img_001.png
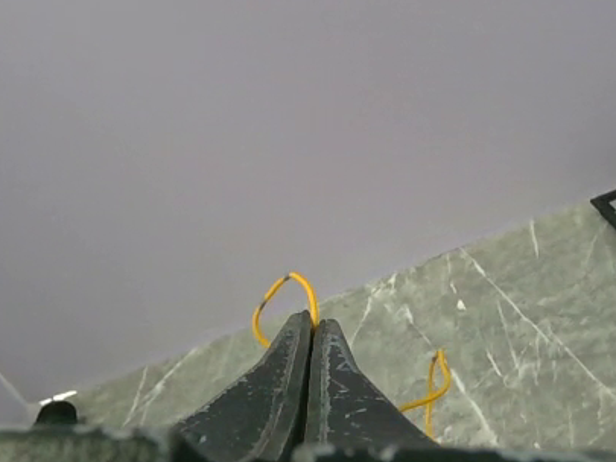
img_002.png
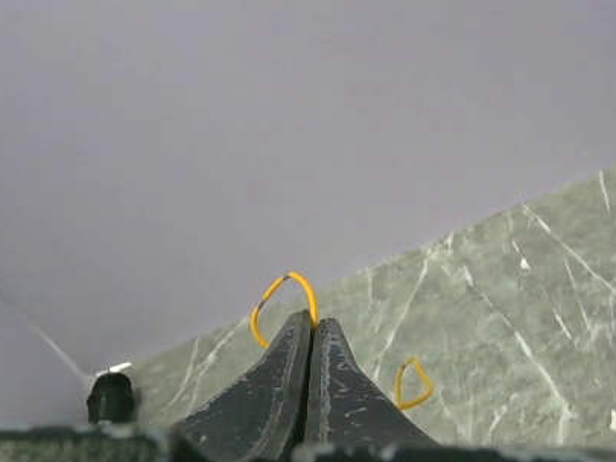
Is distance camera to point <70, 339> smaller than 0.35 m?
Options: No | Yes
No
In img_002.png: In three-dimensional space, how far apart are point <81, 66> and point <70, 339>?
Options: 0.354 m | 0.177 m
0.354 m
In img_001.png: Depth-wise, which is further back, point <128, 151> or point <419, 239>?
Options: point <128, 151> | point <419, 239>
point <419, 239>
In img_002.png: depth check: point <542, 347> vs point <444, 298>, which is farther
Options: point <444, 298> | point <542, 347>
point <444, 298>
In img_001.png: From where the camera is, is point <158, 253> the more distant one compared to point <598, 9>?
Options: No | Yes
Yes
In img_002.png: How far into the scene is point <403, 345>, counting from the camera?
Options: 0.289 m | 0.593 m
0.593 m
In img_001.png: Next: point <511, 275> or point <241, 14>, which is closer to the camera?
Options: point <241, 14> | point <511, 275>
point <241, 14>
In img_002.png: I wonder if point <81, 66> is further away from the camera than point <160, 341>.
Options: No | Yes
No
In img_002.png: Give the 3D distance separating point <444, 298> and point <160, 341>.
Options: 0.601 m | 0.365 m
0.365 m
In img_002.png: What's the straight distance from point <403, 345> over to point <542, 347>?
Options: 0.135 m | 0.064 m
0.135 m
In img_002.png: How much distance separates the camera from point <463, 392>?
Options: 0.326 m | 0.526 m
0.526 m
